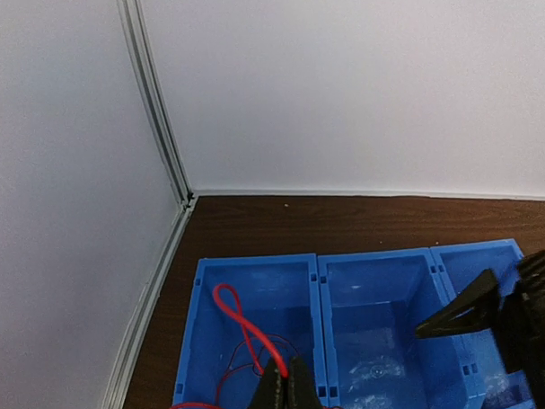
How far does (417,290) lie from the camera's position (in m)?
0.377

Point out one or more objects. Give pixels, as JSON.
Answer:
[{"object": "thin red wire", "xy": [246, 324]}]

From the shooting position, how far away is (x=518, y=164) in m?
0.538

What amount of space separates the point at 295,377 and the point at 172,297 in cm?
45.1

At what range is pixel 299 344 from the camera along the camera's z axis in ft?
1.280

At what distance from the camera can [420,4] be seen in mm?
388

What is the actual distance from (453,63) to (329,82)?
237 mm

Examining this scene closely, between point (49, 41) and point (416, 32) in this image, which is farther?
point (416, 32)

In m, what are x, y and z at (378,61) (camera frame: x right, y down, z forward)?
(0.184, -0.252, 0.469)

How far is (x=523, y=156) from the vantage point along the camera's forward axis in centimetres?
52.4

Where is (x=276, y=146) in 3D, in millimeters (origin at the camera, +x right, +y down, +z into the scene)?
(7, -118, 613)

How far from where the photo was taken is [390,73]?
0.479m

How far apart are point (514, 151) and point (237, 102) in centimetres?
61.3

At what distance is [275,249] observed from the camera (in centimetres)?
53.6

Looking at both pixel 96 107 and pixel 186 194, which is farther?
pixel 186 194

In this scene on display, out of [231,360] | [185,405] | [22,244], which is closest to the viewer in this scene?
[185,405]

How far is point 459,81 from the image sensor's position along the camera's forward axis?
460mm

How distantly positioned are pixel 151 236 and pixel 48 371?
1.100 ft
